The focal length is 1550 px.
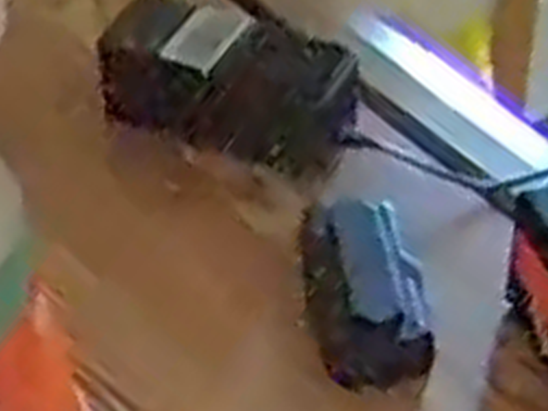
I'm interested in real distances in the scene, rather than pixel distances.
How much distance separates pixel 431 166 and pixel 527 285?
0.127 meters

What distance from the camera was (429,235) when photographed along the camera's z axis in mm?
749

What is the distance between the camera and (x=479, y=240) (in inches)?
29.50

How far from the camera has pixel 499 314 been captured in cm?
70.2

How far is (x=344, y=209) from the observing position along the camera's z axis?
29.41 inches

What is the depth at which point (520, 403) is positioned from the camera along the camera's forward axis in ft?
2.217

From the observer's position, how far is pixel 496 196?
78.0cm

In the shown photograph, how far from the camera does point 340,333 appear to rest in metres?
0.711

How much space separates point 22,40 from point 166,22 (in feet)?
0.588

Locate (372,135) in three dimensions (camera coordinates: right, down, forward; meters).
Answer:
(0.052, -0.037, 0.820)

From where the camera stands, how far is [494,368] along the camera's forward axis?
689mm

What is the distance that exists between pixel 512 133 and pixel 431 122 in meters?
0.056

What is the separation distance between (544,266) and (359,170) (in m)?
0.132

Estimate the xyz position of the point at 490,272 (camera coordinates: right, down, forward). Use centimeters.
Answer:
(10.2, 3.2, 72.5)

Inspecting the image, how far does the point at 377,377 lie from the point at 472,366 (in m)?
0.044

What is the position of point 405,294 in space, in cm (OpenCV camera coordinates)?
(6.2, 4.2, 72.1)

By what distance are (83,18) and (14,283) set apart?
0.380m

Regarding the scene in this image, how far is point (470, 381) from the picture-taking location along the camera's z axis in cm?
69.0
